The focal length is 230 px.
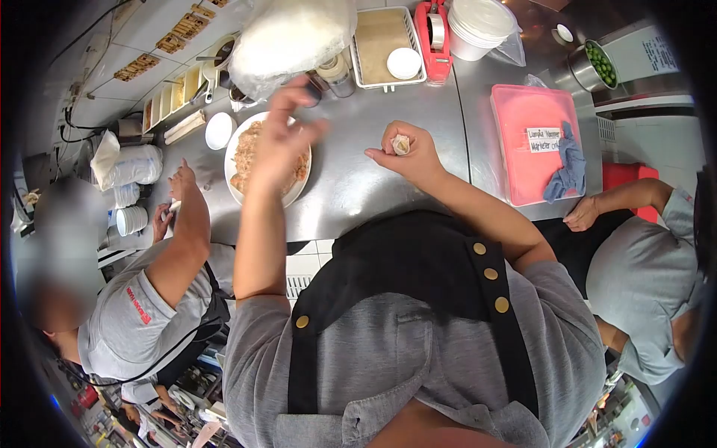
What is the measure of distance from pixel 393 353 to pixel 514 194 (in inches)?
18.69

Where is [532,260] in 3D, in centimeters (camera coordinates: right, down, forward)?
(26.4, 5.7, 28.3)

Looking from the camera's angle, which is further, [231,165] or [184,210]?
[231,165]

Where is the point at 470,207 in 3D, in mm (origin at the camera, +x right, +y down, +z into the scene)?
(161, -25, 318)

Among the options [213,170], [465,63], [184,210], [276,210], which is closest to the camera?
[276,210]

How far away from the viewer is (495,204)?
318 mm

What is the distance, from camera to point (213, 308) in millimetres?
505

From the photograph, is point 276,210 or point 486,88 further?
point 486,88

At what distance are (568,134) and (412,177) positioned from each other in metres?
0.522

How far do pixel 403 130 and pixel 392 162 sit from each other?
0.173 feet

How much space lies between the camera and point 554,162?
0.435m

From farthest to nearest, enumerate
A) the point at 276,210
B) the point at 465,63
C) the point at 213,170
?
the point at 213,170 → the point at 465,63 → the point at 276,210

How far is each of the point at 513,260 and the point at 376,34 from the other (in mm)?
589

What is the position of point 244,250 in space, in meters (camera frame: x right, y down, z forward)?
(-0.171, 0.038, 0.299)

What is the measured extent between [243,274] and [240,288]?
0.030m

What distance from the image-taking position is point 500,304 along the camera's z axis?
0.176 metres

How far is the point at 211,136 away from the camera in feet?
1.671

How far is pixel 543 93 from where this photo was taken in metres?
0.386

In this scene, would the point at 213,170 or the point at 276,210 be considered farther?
the point at 213,170

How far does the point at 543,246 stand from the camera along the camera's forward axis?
28.5cm

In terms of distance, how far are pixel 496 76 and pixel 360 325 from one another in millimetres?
690

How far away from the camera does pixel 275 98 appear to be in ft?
0.755

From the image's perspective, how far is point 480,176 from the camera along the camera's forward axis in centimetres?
50.5
